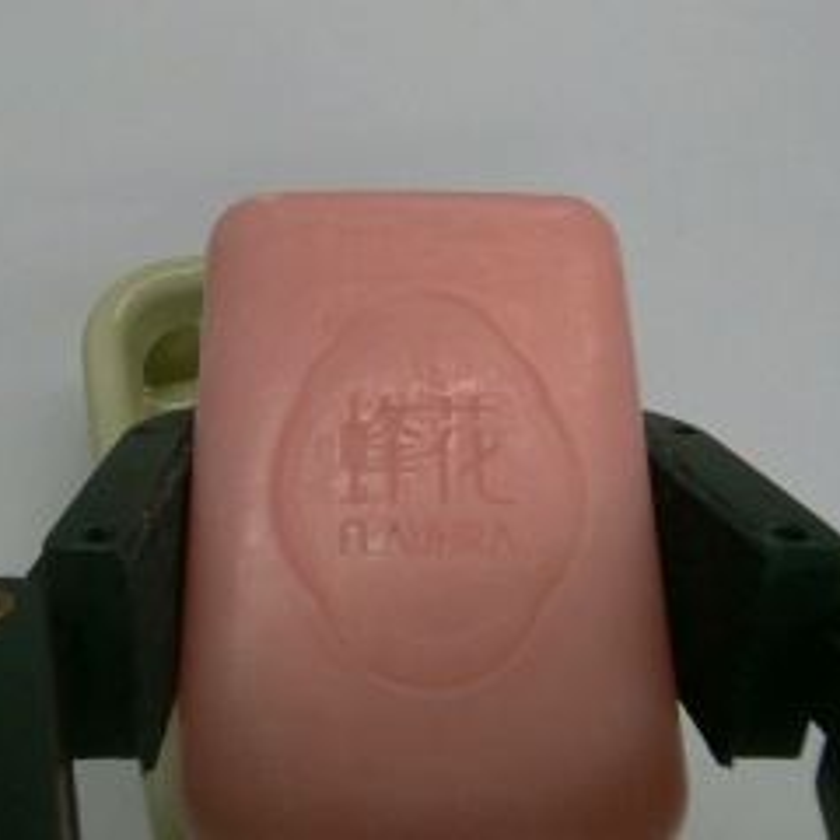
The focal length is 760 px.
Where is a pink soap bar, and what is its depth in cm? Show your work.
Location: (432, 691)
Edge pixels: (194, 516), (649, 516)
Apparent size = 649 - 194 = 455 px
Physical size ≈ 4.8 cm
Distance = focal length * physical size / apparent size = 760 * 4.8 / 455 = 8.0 cm
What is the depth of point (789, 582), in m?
0.067
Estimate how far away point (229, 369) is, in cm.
8.4
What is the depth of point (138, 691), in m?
0.071
